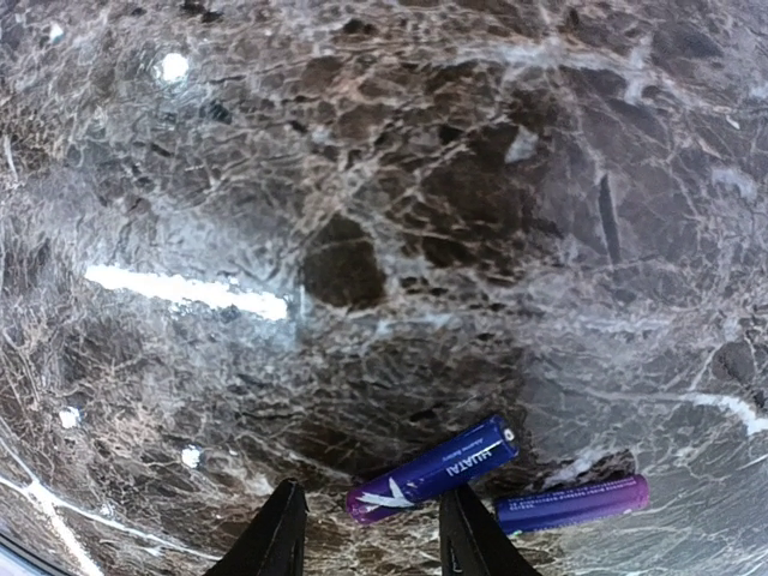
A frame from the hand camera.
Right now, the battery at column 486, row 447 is 0.032 metres from the gripper tips.
